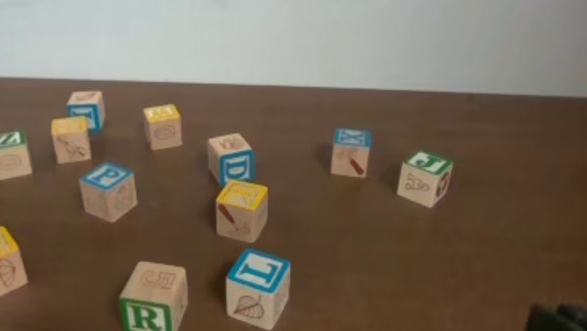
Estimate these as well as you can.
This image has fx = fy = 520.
Let me know the depth of the surface at (x=121, y=273).
[A] 34 cm [B] 65 cm [C] 10 cm [D] 18 cm
A
Let me know the depth of the surface at (x=267, y=325).
[A] 19 cm [B] 50 cm [C] 31 cm
C
Let me know the depth of the surface at (x=501, y=259).
[A] 23 cm [B] 38 cm
B
Let me know the depth of the surface at (x=536, y=164).
[A] 104 cm [B] 50 cm
B
Let me know the depth of the surface at (x=324, y=291).
[A] 34 cm [B] 21 cm
A
Let me know the depth of the surface at (x=475, y=318).
[A] 33 cm [B] 69 cm
A
Report the depth value at the surface at (x=411, y=52).
[A] 61 cm [B] 16 cm [C] 39 cm [D] 25 cm
A
